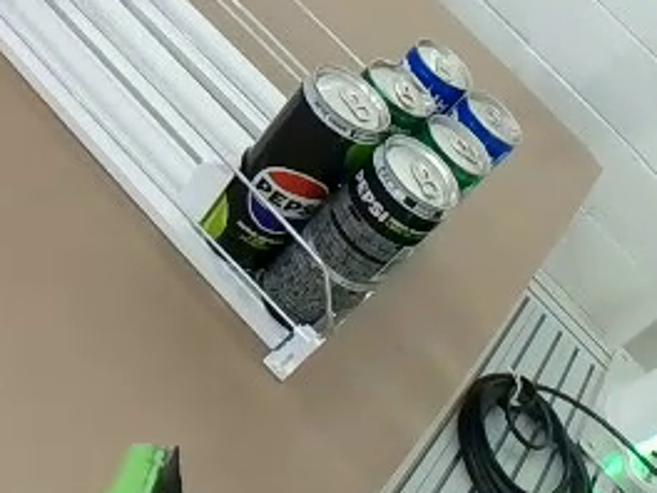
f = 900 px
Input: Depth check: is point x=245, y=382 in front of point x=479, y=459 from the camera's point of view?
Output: Yes
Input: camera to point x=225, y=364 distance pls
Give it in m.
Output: About 0.531 m from the camera.
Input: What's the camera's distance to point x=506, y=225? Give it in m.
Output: Estimated at 0.854 m.
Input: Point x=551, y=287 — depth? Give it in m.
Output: 2.226 m.
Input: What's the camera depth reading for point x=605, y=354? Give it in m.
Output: It's roughly 1.128 m from the lens.
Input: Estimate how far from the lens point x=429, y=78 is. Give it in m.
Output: I'd estimate 0.617 m.
